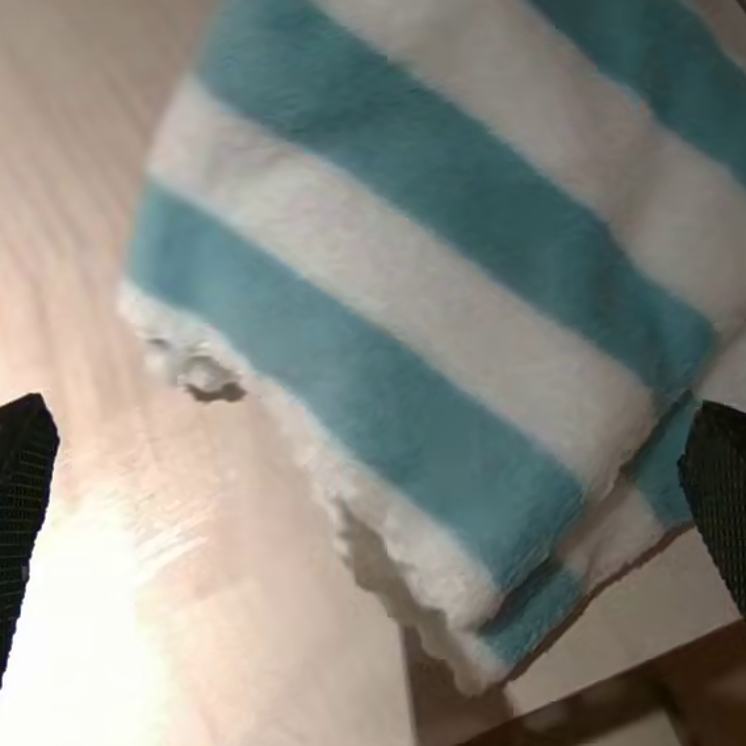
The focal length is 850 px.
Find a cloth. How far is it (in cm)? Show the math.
Pixel: (461, 314)
Edges: (295, 456), (728, 38)
Apparent size = sqrt((728 - 295)^2 + (456 - 38)^2) = 602 px
Real size ≈ 15.9 cm
Depth = focal length * real size / apparent size = 850 * 15.9 / 602 = 22.5 cm
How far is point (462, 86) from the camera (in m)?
0.21
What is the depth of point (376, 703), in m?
0.25
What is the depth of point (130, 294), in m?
0.25
